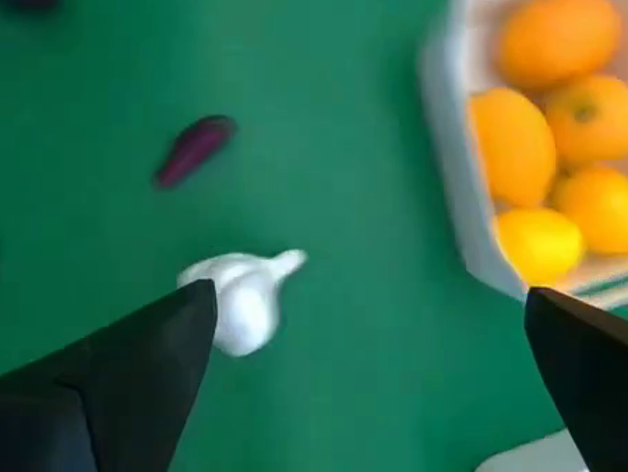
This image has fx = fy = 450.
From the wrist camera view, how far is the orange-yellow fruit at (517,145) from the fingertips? around 7.6 in
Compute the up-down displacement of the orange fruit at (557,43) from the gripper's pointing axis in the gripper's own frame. up by 2.4 in
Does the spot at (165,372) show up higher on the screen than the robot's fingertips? no
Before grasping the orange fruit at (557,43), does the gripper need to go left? no
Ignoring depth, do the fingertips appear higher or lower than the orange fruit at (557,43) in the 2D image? lower
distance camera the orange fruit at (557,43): around 10.7 in
